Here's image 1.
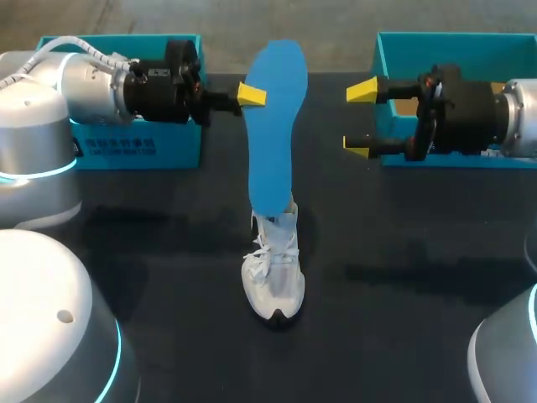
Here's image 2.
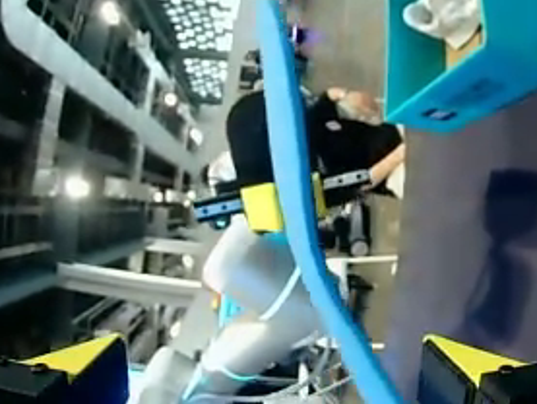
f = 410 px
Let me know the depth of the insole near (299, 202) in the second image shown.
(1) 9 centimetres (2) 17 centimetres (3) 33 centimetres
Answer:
2
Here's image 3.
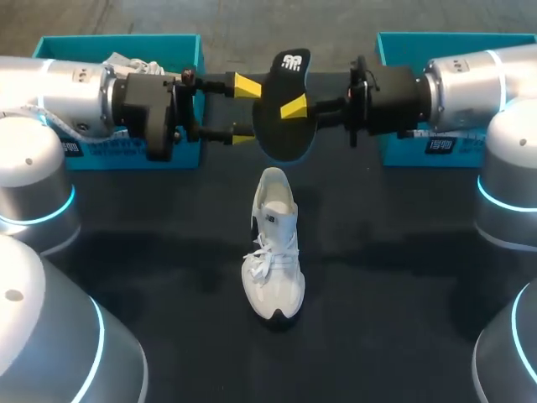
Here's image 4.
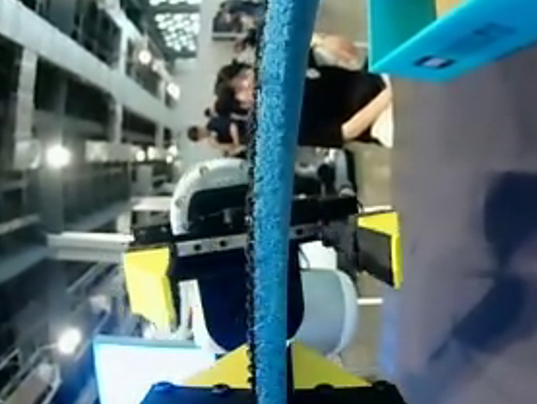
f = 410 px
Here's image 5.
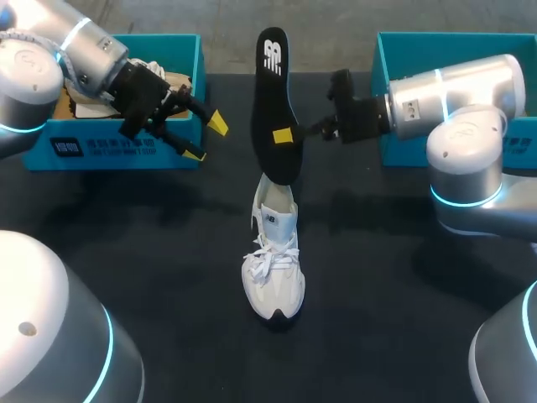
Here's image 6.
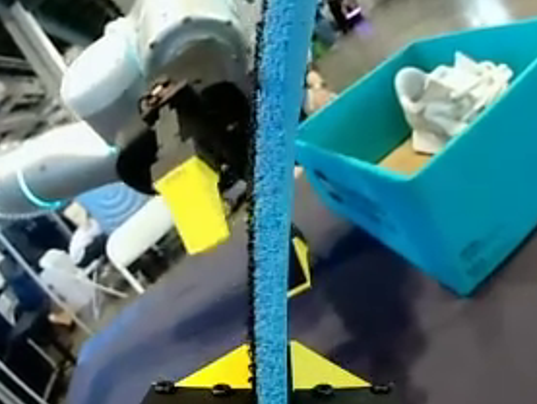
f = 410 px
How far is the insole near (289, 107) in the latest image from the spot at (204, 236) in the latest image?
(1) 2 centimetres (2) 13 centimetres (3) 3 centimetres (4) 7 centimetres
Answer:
2
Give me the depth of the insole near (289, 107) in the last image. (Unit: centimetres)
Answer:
6 centimetres
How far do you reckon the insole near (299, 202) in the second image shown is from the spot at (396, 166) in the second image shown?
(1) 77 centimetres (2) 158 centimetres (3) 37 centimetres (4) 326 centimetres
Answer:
2
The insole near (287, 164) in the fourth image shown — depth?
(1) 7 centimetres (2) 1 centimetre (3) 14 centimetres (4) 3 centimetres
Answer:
1
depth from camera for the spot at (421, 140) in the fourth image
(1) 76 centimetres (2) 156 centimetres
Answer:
1
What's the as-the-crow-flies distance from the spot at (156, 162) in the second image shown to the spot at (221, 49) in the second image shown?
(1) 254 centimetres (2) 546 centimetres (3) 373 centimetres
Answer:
1
